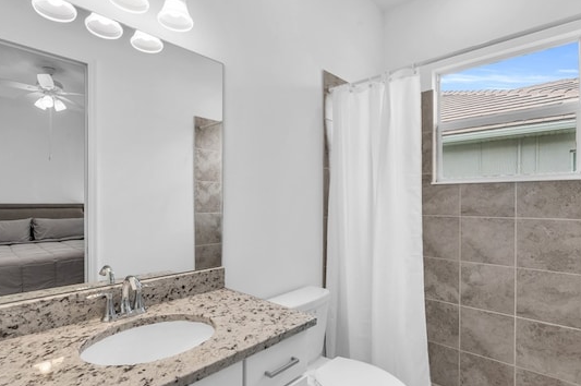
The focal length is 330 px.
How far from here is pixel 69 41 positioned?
3.59 feet

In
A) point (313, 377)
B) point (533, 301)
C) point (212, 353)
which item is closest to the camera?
point (212, 353)

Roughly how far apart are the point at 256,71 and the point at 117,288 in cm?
121

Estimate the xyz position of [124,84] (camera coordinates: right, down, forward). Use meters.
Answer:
(-0.62, -0.40, 1.23)

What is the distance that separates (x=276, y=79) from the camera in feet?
6.03

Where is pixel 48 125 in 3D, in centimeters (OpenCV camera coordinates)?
(-78, -22, 105)

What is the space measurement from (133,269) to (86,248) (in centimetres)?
19

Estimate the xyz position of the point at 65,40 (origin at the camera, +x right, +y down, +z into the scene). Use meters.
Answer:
(-0.74, -0.50, 1.08)

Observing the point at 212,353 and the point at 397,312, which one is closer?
the point at 212,353

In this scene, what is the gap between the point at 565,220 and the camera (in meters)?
1.88

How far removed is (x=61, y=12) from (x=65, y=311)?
0.96 m

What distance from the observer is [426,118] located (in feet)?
7.90

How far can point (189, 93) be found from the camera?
56.5 inches

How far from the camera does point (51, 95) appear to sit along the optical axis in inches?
41.4

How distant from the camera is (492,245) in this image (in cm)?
210

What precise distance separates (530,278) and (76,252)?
2331 mm

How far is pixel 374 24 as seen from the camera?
2.61 m

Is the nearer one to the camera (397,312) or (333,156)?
(397,312)

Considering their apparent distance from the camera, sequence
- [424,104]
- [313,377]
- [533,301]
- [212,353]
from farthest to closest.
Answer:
[424,104], [533,301], [313,377], [212,353]

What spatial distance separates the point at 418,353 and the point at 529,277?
0.85 m

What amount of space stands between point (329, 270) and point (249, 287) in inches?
24.5

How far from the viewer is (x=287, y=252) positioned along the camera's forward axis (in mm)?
1890

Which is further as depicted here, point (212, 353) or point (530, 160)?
point (530, 160)
